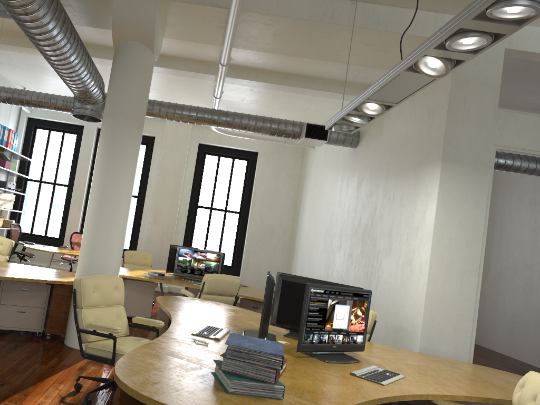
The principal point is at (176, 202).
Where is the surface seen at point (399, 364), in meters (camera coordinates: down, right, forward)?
(1.32, 1.82, 3.81)

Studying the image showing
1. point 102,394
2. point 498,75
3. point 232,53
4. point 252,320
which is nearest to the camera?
point 102,394

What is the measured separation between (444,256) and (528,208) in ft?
23.4

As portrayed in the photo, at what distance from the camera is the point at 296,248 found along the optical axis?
11359 millimetres

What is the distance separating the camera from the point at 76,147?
1253 cm

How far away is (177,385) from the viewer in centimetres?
239

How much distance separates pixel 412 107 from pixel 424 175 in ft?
3.75

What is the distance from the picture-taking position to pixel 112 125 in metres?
5.61

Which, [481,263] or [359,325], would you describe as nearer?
[359,325]

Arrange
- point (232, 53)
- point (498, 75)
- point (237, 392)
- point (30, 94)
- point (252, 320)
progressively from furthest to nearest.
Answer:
1. point (30, 94)
2. point (232, 53)
3. point (498, 75)
4. point (252, 320)
5. point (237, 392)

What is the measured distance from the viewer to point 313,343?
11.5 feet

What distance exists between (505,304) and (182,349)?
10.6 m

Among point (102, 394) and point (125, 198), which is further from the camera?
point (125, 198)

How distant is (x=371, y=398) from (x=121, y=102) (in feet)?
13.6

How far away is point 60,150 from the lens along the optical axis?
498 inches

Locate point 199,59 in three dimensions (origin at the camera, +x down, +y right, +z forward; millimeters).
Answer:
(-2399, 377, 7835)

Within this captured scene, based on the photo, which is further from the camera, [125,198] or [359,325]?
[125,198]

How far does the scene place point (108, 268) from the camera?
5.53 meters

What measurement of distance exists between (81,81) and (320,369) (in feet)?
16.1

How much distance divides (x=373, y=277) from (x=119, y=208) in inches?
145

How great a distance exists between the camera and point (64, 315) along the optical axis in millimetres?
5639

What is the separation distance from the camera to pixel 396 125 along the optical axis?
656cm

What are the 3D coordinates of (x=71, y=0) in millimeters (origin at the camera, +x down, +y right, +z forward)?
(-2497, -1291, 5774)
